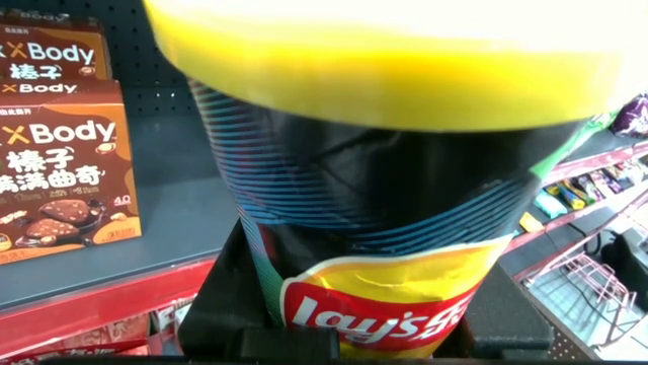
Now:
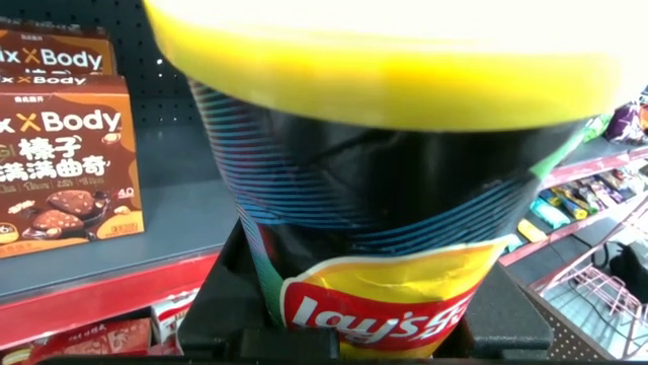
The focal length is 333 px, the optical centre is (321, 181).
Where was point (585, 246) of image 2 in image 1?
[580, 234]
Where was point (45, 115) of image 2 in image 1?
[33, 127]
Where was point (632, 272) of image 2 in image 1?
[622, 259]
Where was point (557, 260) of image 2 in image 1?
[550, 247]
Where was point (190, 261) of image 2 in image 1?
[189, 267]
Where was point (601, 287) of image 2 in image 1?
[591, 274]
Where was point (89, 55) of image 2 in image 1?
[80, 49]
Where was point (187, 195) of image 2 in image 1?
[186, 194]
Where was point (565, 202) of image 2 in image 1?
[564, 191]
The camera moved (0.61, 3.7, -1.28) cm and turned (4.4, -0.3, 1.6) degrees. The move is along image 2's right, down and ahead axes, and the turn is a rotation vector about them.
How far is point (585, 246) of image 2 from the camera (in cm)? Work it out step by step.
In image 1: (580, 234)
Lens distortion: small
Without the rotation = (580, 234) rotated by (-4.4, 0.3, -1.6) degrees = (588, 253)
Disparity in y = 253 - 246 = 7 px, too small to triangulate
Depth by eye ≈ 181.8 cm
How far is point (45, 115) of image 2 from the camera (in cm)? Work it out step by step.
In image 1: (33, 127)
Lens distortion: small
Without the rotation = (33, 127) rotated by (-4.4, 0.3, -1.6) degrees = (37, 161)
Disparity in y = 161 - 115 = 46 px
Pixels from centre = 161 - 181 = -20 px
Depth = (focal length × move down - pixels from centre × move ahead) / disparity = (333 × 3.7 - (-20) × (-1.28)) / 46 = (1232.1 - 25.6) / 46 = 1206.5 / 46 = 26.2 cm
